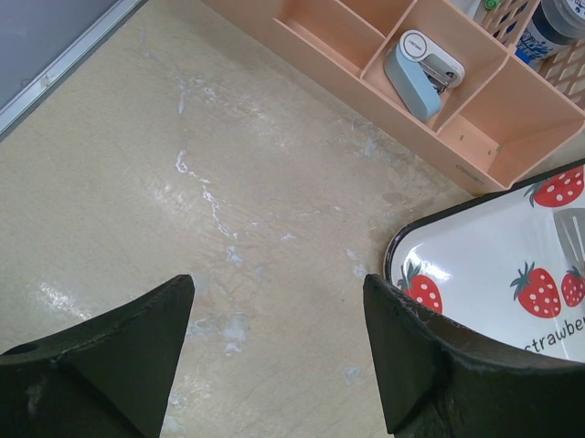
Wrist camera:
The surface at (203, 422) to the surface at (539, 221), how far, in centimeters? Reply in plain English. The surface at (203, 422) and the surface at (539, 221) are 36.9 cm apart.
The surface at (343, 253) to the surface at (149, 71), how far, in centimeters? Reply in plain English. The surface at (343, 253) and the surface at (149, 71) are 22.3 cm apart.
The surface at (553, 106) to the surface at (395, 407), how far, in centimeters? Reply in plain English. The surface at (553, 106) and the surface at (395, 407) are 28.6 cm apart.
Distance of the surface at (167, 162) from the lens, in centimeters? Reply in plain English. The surface at (167, 162) is at a depth of 28.9 cm.
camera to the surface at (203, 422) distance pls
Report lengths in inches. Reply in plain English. The camera is separated from the surface at (203, 422) by 11.2 in.
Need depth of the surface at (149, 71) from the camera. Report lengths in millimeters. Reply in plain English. Relative to the camera, the surface at (149, 71) sits at a depth of 289 mm.
